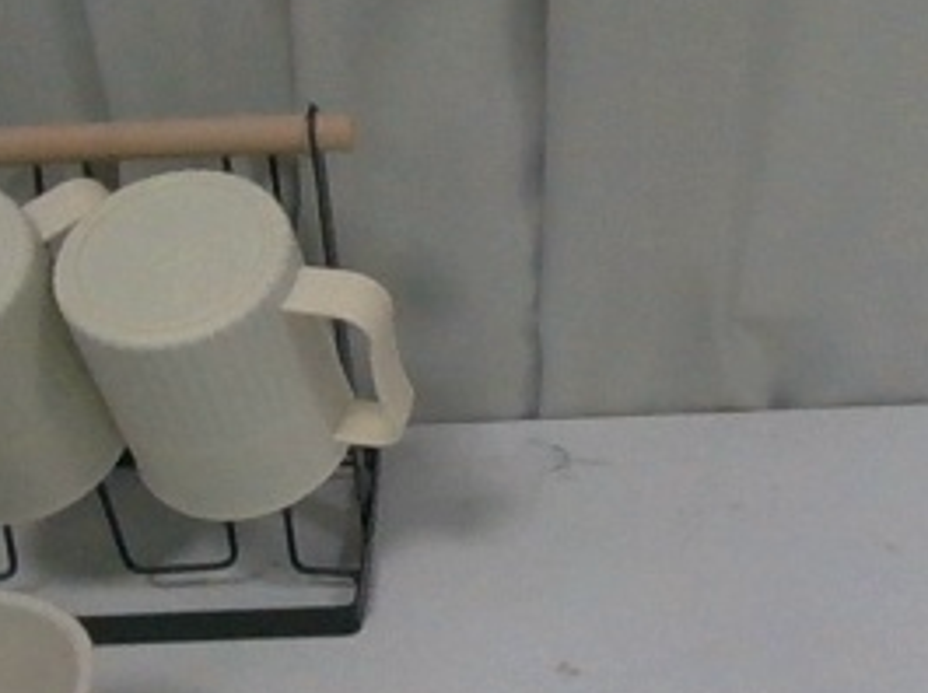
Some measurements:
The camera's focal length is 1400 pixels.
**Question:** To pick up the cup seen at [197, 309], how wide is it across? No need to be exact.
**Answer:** 9 cm

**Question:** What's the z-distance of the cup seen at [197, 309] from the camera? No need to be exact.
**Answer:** 42 cm

